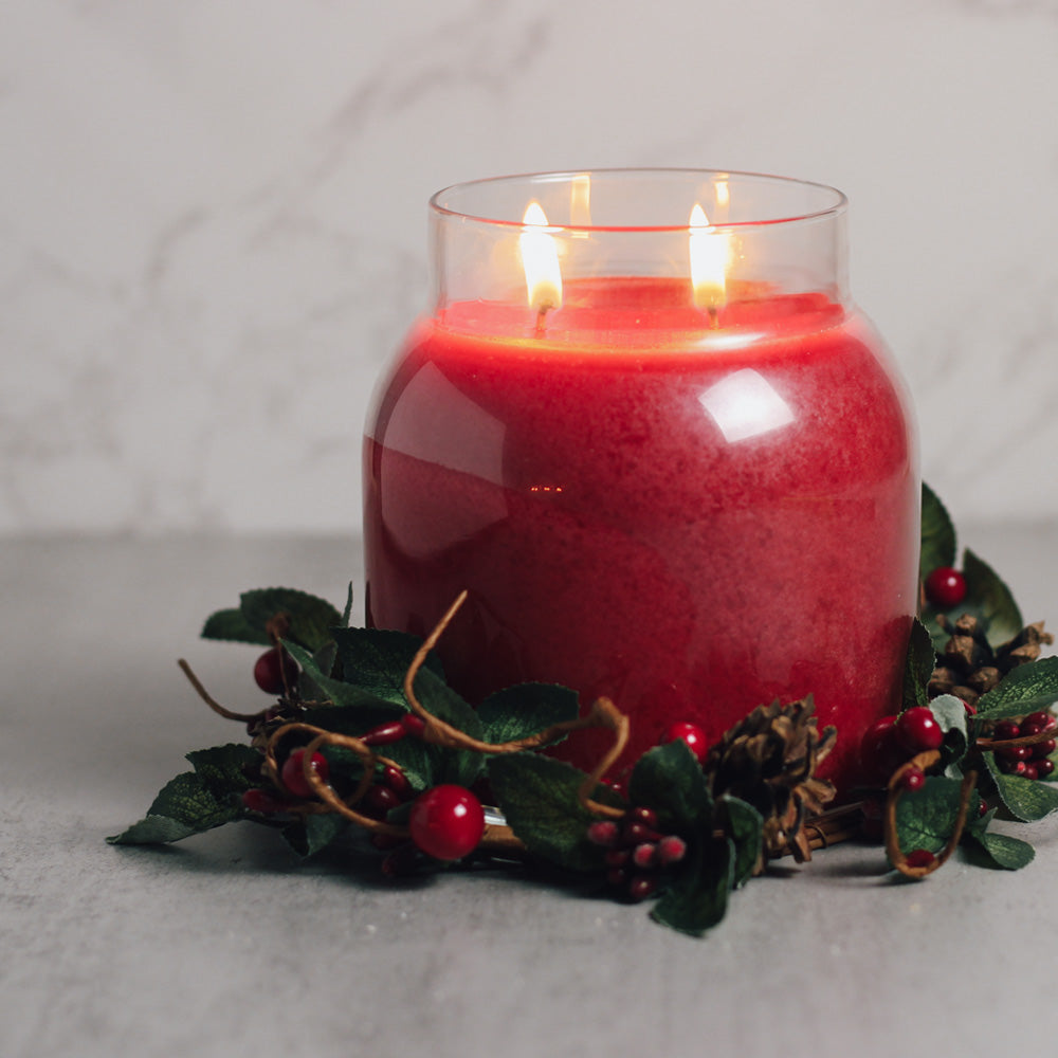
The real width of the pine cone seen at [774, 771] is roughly 1.1 inches.
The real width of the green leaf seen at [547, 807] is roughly 0.8 inches.
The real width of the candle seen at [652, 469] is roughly 5.4 inches.
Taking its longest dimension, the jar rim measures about 4.2 inches.
